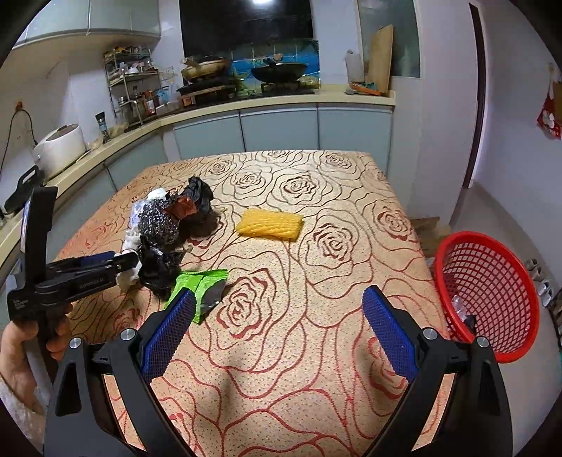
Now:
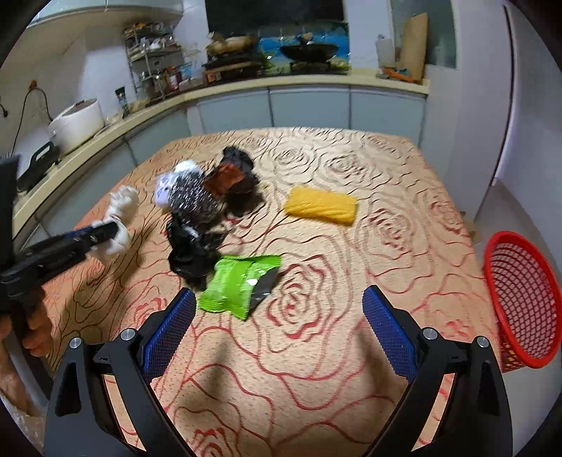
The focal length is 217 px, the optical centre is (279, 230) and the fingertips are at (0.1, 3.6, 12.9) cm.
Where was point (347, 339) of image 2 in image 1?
[283, 339]
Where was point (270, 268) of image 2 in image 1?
[217, 280]
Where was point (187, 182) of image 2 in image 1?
[150, 210]
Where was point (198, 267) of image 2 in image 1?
[163, 281]
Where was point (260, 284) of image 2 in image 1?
[209, 293]
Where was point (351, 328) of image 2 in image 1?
[287, 329]
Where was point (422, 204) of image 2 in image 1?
[370, 215]
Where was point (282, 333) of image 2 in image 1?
[229, 333]
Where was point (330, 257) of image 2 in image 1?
[273, 270]
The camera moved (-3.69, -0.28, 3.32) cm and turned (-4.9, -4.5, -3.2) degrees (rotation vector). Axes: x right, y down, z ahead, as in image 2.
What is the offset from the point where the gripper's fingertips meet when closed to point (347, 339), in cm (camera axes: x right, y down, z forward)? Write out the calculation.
In image 1: (283, 339)
Lens distortion: too large to triangulate
Estimated depth ≈ 13.7 cm
Right of the camera ≈ 4.9 cm
Down from the camera ≈ 7.9 cm
Offset = (right, down, depth) − fingertips = (4.9, 7.9, 13.7) − (0.1, 3.6, 12.9) = (4.8, 4.3, 0.8) cm
Between the fingers? no
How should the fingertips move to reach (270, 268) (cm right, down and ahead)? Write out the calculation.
In image 1: (217, 280)
Lens distortion: too large to triangulate
Estimated depth ≈ 16.9 cm
Right of the camera = (x − centre x) × depth ÷ focal length = (270 − 279) × 16.9 ÷ 217 = -0.7 cm
Down from the camera = (y − centre y) × depth ÷ focal length = (268 − 230) × 16.9 ÷ 217 = 3.0 cm
Offset = (right, down, depth) − fingertips = (-0.7, 3.0, 16.9) − (0.1, 3.6, 12.9) = (-0.8, -0.6, 4.0) cm
Between the fingers? no
